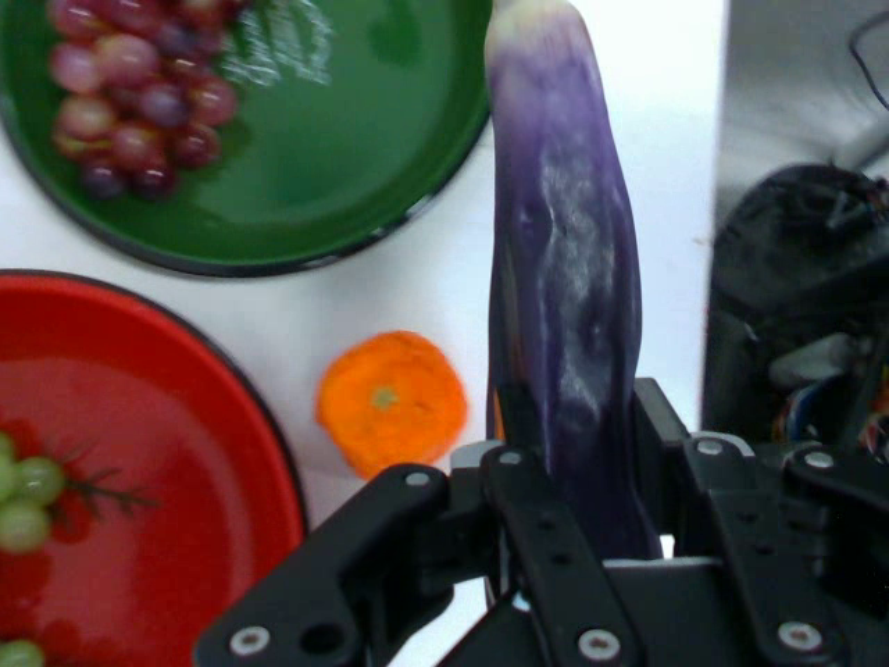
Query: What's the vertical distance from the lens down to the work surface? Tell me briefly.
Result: It's 36.5 centimeters up.
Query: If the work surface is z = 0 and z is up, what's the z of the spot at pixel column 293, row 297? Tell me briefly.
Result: It's 0.0 centimeters up.
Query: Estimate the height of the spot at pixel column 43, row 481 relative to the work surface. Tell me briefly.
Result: Its height is 2.4 centimeters.
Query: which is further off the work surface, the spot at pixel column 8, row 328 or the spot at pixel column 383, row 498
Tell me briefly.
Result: It's the spot at pixel column 383, row 498.
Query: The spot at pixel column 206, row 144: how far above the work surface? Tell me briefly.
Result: It's 2.0 centimeters up.
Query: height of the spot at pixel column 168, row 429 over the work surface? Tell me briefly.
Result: It's 0.0 centimeters up.
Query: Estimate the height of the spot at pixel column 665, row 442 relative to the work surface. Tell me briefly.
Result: Its height is 20.8 centimeters.
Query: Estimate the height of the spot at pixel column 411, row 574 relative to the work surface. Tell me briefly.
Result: It's 22.0 centimeters up.
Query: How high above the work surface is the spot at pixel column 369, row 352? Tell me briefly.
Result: Its height is 4.6 centimeters.
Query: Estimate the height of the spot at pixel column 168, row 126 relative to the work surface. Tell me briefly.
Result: It's 3.8 centimeters up.
